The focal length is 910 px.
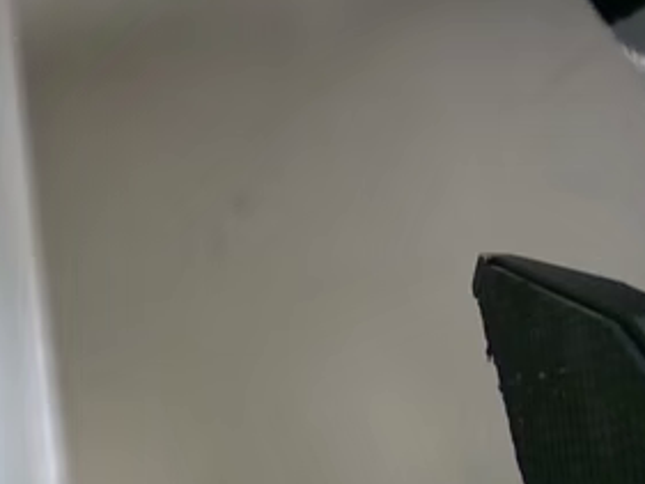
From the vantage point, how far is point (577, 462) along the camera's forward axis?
8.6cm

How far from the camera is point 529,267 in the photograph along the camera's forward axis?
10.1 cm

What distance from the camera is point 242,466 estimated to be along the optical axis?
0.128m

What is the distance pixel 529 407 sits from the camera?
98mm
